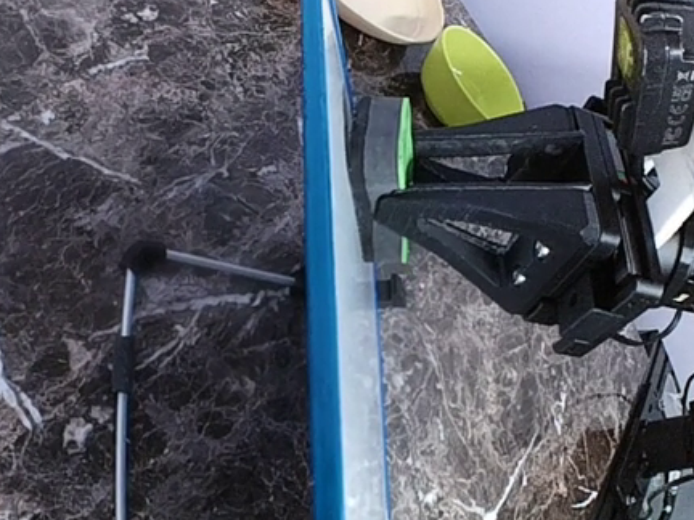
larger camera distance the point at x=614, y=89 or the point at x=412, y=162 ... The point at x=412, y=162
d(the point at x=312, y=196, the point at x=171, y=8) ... 28.6 cm
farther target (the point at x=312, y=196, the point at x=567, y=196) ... The point at x=567, y=196
